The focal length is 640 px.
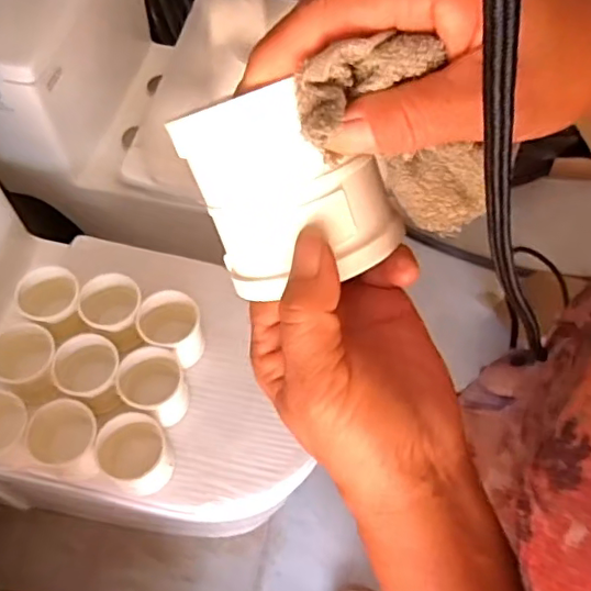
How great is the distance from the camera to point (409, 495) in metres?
0.254

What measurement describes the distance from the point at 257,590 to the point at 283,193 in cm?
118.2

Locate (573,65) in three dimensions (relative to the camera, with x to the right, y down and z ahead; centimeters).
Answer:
(9.2, -7.6, 21.1)

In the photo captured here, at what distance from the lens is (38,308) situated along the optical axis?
0.872 m

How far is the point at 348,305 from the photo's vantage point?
0.952 ft

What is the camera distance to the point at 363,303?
293 millimetres

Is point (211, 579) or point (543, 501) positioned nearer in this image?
point (543, 501)

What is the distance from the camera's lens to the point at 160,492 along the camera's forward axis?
0.803 meters

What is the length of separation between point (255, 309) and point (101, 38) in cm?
111.8

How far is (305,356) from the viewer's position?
240 mm

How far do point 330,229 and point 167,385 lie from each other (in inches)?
26.52

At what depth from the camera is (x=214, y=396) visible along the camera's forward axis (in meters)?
0.902

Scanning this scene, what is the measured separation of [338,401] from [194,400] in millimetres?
671

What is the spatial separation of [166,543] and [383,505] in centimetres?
107.9

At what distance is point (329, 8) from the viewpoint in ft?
0.696

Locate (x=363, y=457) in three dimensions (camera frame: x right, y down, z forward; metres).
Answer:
(0.026, 0.063, 0.248)

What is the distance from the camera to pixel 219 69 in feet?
3.152

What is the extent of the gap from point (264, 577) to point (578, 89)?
1.238 metres

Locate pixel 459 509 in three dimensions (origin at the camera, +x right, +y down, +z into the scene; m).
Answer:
(0.069, 0.090, 0.268)

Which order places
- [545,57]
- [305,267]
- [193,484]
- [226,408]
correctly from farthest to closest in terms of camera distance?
[226,408]
[193,484]
[305,267]
[545,57]

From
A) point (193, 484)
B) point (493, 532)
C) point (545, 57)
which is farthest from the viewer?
point (193, 484)

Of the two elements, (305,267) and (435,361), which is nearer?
(305,267)

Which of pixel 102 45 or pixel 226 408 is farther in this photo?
pixel 102 45
